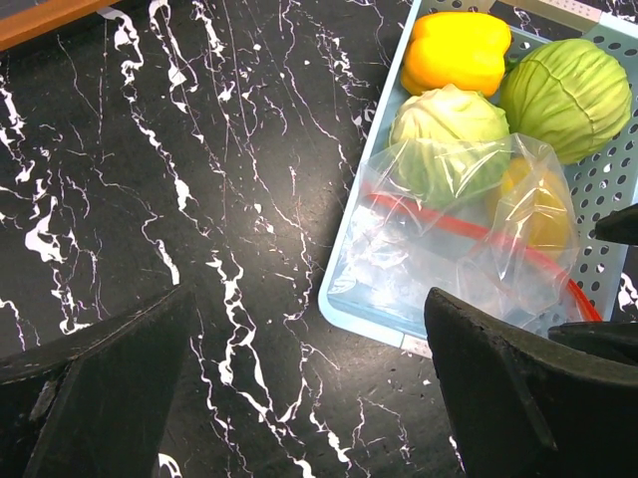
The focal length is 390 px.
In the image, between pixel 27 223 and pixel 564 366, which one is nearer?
pixel 564 366

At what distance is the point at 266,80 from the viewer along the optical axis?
14.30 inches

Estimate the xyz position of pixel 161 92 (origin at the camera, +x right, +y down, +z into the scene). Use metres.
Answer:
(-0.137, -0.136, 0.354)

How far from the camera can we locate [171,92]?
35.5cm

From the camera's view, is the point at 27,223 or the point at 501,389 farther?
the point at 27,223

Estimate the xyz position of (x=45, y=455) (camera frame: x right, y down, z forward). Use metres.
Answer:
(-0.047, 0.038, 0.069)

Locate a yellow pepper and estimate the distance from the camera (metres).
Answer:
(457,51), 0.311 metres

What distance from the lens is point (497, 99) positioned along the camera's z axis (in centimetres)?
34.6

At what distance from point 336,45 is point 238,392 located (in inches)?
13.07

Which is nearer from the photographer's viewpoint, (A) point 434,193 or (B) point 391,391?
(A) point 434,193

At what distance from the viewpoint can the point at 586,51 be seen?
28.6cm

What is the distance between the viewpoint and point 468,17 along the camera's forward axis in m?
0.31

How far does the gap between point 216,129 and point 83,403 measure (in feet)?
1.02

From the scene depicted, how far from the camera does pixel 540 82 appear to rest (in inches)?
11.46

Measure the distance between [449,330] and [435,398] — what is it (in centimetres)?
26.4

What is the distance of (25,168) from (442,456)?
1.467 ft

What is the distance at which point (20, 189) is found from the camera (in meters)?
0.34

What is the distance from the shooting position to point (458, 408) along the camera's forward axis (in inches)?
4.49

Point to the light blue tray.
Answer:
[342,272]
